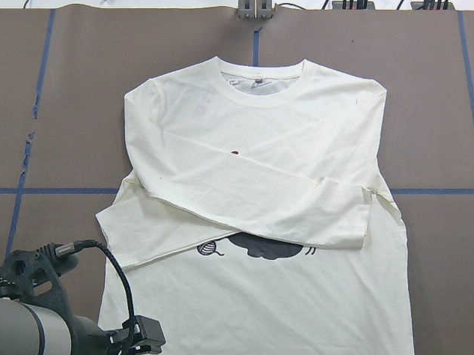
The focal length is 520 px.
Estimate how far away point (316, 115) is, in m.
0.948
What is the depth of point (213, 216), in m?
0.871
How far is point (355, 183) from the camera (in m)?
0.894
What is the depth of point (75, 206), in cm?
89.1
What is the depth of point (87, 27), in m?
1.021
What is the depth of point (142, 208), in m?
0.883
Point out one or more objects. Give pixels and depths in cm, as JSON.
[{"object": "aluminium frame post", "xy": [254, 1], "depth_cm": 98.9}]
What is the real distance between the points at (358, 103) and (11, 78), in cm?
64.7
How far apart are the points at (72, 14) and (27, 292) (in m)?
0.755
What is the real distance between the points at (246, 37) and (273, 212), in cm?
38.2
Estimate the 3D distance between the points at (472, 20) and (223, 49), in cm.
49.4
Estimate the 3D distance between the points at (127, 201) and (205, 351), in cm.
29.0
